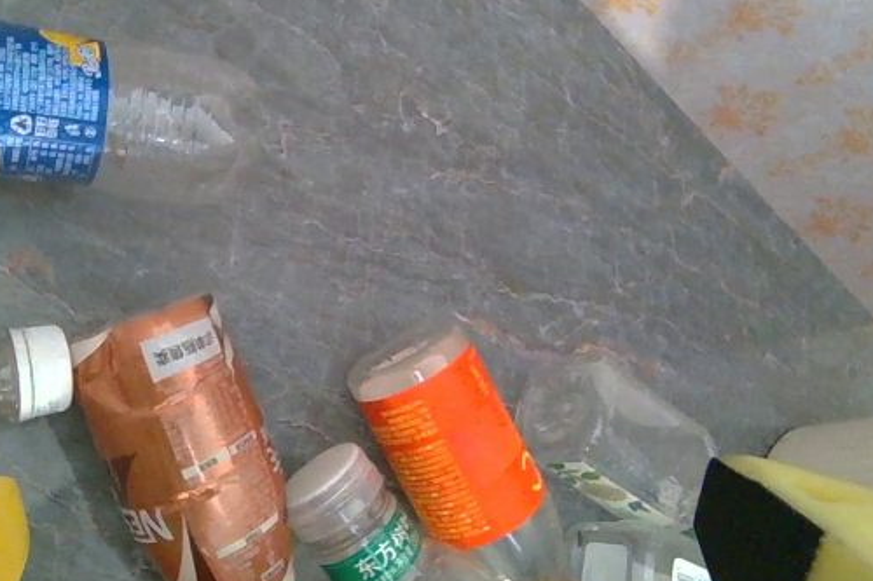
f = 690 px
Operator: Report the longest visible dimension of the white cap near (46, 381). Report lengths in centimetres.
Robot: 2.8 cm
